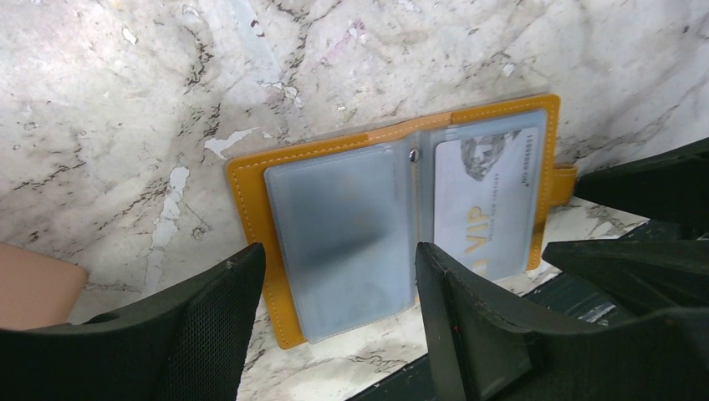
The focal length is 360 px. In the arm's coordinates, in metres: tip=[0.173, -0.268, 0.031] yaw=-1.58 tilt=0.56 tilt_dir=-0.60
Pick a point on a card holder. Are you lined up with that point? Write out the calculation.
Card holder: at (333, 195)
Going straight down, the gripper lands at: (332, 237)
Gap right in the picture ≈ 0.000 m
Gap up in the picture ≈ 0.020 m
Picture right, in the arm's axes = (cos(yaw), sin(yaw)) = (cos(-1.58), sin(-1.58)) = (-0.009, -1.000)
Picture up, in the arm's axes = (-sin(yaw), cos(yaw)) = (1.000, -0.009)
Move = gap right × picture right + gap up × picture up = 0.000 × (-0.009, -1.000) + 0.020 × (1.000, -0.009) = (0.020, 0.000) m
Goal = tip + move = (0.173, -0.268) + (0.020, 0.000) = (0.193, -0.268) m
Distance to move = √(0.020² + 0.000²) = 0.02000 m
Lined up (within 0.02 m)? 0.02000 ≥ 0.02, so no
